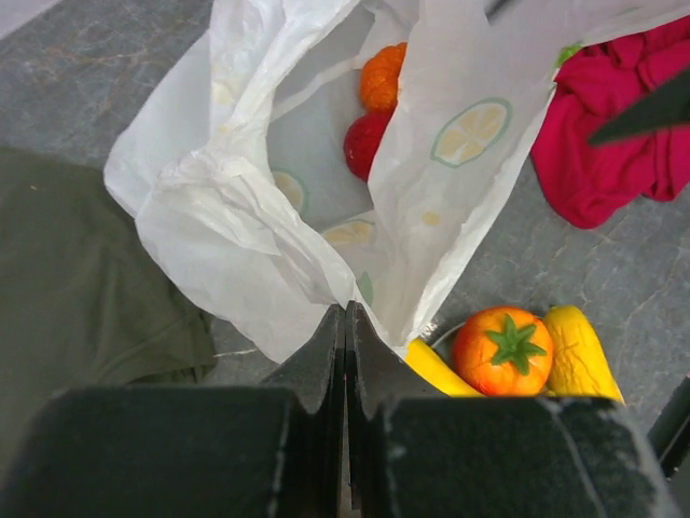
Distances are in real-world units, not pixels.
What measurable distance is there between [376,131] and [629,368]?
0.32m

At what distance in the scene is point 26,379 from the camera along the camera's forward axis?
30.5 centimetres

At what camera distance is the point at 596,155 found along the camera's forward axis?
0.42 meters

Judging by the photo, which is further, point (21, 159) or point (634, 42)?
point (634, 42)

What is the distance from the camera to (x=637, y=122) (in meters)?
0.19

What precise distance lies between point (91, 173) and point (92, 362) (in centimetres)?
16.8

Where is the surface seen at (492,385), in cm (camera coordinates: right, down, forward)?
(10.4, 9.3, 31.1)

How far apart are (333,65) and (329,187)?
12.9 centimetres

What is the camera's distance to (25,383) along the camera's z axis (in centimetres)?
30.5

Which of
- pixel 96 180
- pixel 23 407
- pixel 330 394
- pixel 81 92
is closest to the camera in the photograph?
pixel 330 394

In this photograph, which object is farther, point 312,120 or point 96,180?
point 312,120

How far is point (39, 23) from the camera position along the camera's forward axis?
41.4cm

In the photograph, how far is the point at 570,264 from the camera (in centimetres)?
41.4

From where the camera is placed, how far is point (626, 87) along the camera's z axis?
1.465ft

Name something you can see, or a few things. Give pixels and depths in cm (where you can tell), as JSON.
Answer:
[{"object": "red apple", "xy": [367, 142], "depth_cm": 35.7}, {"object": "plastic bag", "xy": [270, 232]}]

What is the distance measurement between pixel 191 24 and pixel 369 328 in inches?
17.40

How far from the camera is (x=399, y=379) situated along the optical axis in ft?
0.28

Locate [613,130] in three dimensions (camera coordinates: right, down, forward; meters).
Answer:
(0.126, -0.062, 0.200)
